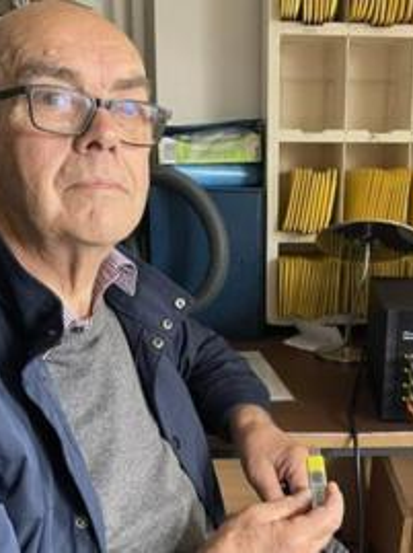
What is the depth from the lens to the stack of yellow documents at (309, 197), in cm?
166.2
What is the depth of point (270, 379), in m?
1.497
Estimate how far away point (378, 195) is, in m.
1.674
